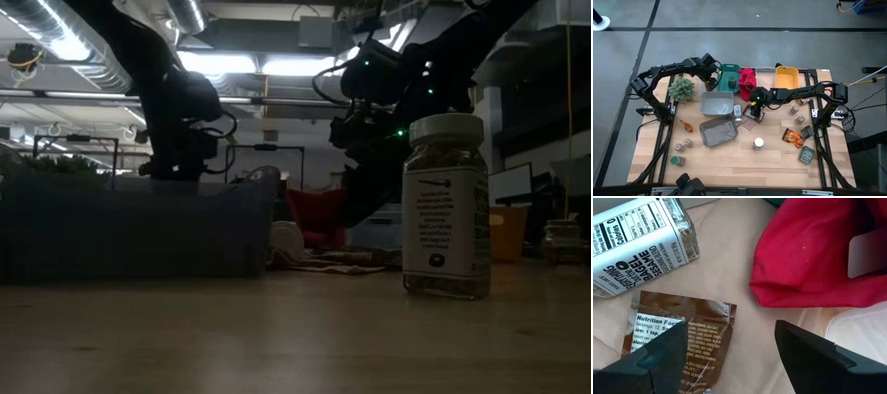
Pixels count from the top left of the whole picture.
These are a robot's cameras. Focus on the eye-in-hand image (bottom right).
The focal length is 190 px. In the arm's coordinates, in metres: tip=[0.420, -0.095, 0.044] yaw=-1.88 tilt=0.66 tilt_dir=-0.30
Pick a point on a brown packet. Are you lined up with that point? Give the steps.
Brown packet: pixel (703, 346)
Spot straight below the gripper: (728, 335)
Offset right in the picture: about -0.017 m
Offset up in the picture: about -0.008 m
Picture right, in the arm's axes = (cos(yaw), sin(yaw)) = (cos(-1.88), sin(-1.88)) = (-0.304, -0.953)
Picture up, in the arm's axes = (-sin(yaw), cos(yaw)) = (0.953, -0.304)
Move = offset right * picture right + offset up * picture up = -0.017 * (-0.304, -0.953) + (-0.008) * (0.953, -0.304) = (-0.002, 0.019) m
Goal = tip + move = (0.420, -0.095) + (-0.002, 0.019) = (0.418, -0.076) m
Length of the move = sqrt((-0.002)^2 + 0.019^2) = 0.019 m
Lined up (within 0.02 m)? 0.019 < 0.02, so yes
